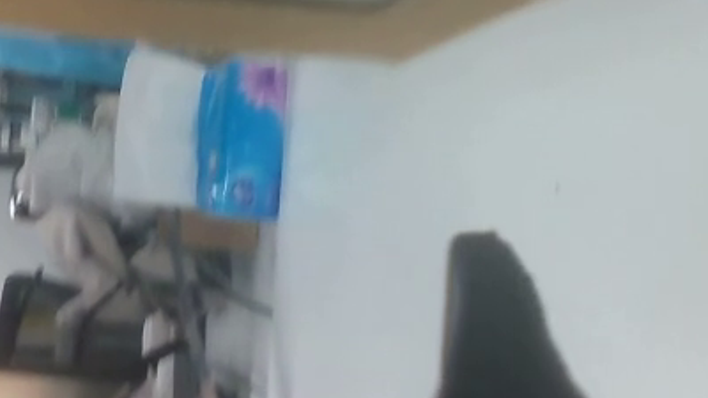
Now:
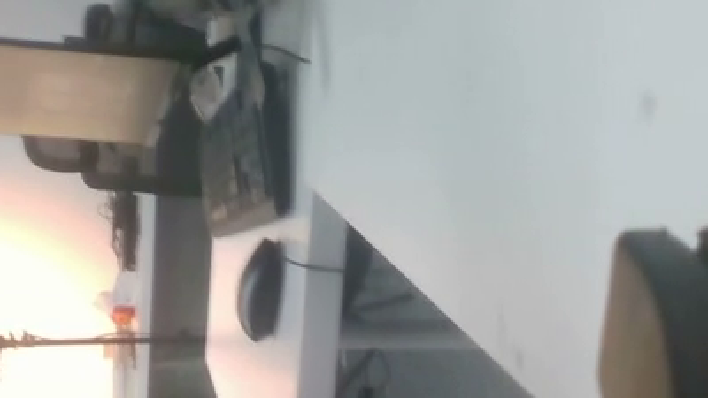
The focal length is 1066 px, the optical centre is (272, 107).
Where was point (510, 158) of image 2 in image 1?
out of view
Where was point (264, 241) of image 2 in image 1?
out of view
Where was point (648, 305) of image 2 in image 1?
on the gripper
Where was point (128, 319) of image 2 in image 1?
out of view
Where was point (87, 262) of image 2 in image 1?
out of view
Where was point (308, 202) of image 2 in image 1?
out of view
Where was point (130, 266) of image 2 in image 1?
out of view
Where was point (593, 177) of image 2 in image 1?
out of view
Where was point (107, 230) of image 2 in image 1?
out of view
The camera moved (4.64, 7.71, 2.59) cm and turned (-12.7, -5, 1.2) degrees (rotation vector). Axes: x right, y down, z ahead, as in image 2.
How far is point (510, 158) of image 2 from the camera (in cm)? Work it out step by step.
In image 1: out of view, so can't triangulate
Depth by eye ≈ 50.8 cm
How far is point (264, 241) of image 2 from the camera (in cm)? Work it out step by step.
In image 1: out of view, so can't triangulate
Depth by eye ≈ 110.1 cm
